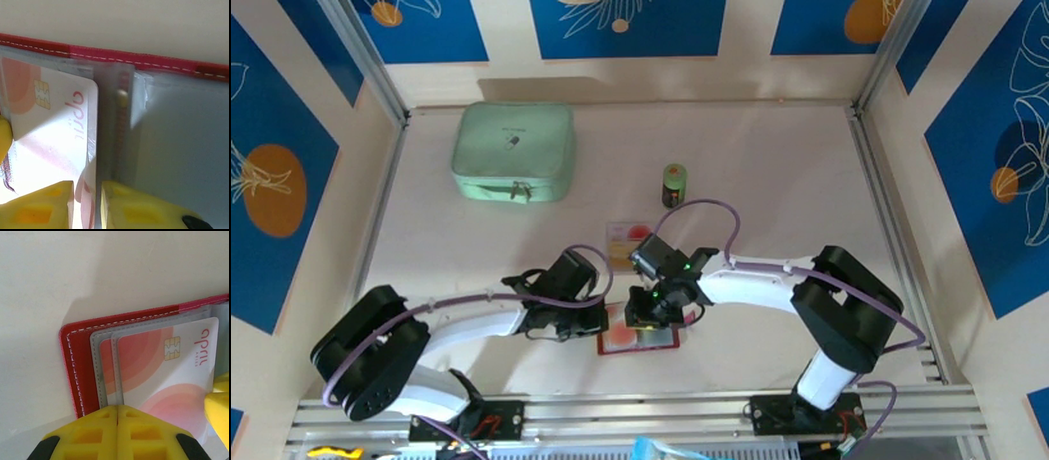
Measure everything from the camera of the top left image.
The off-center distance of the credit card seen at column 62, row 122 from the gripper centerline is 1.1cm left.
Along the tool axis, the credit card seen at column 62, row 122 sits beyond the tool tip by 1.3cm.
